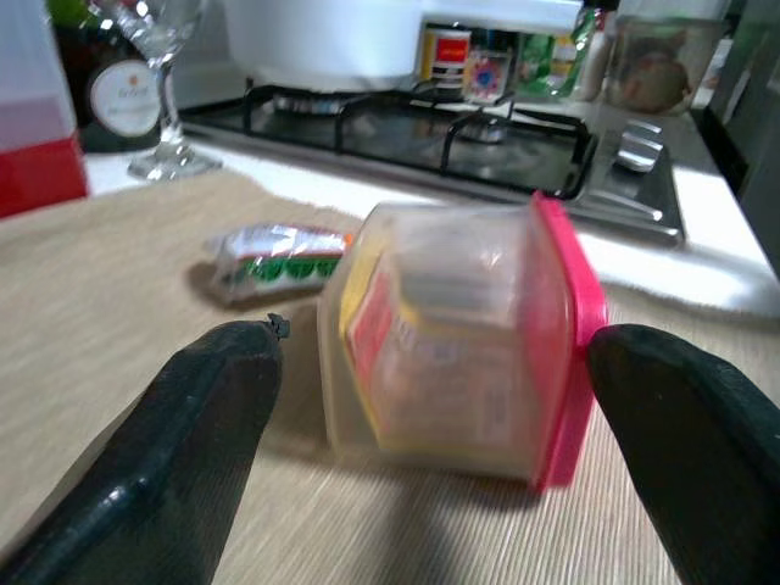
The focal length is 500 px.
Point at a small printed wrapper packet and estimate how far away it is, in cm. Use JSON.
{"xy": [276, 255], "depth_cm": 21.2}
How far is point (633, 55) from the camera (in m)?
0.770
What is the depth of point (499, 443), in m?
0.140
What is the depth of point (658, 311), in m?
0.243
